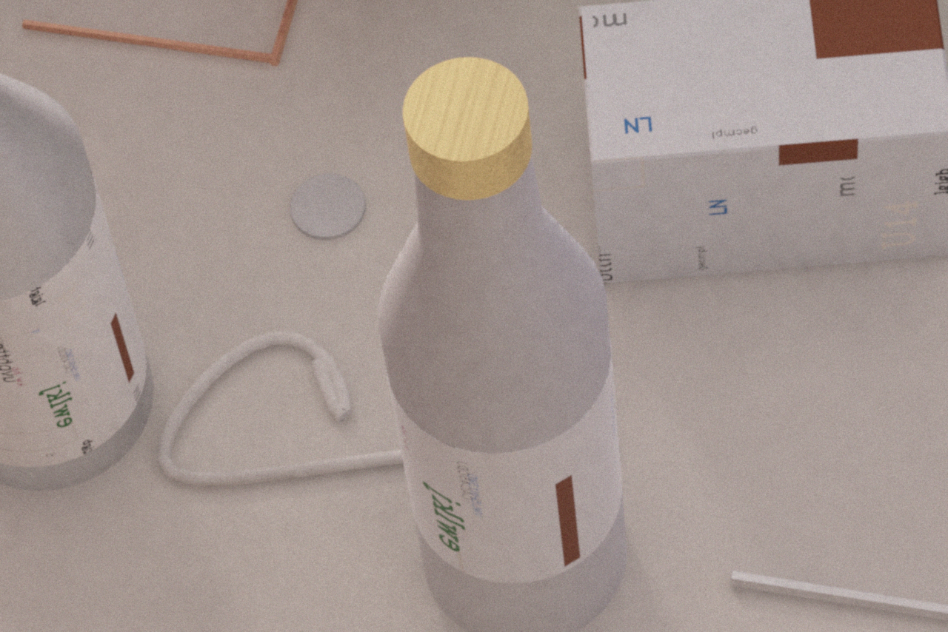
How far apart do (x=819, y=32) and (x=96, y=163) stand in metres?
0.24

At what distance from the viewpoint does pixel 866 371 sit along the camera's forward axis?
1.08 metres

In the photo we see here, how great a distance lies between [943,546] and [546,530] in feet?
0.44

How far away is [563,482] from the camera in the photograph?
970mm

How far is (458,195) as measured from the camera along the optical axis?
869mm

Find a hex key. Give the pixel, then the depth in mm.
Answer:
[177, 44], 1162 mm

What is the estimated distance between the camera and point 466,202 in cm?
87.3

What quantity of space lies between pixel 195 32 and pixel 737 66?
0.650 feet

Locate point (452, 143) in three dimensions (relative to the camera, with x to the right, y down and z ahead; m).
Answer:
(-0.005, -0.041, 0.859)

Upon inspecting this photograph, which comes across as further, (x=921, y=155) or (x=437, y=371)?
(x=921, y=155)

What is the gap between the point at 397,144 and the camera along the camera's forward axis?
1.14 metres

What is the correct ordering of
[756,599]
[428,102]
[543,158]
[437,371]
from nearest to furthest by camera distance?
[428,102], [437,371], [756,599], [543,158]

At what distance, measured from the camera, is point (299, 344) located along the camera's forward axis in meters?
1.10

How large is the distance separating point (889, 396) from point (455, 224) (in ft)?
0.79

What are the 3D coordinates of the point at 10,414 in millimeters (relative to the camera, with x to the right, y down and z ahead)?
(-134, 29, 1044)

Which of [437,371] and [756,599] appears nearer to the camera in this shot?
[437,371]

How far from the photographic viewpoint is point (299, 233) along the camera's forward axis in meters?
1.12

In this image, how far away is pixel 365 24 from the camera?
1164 mm
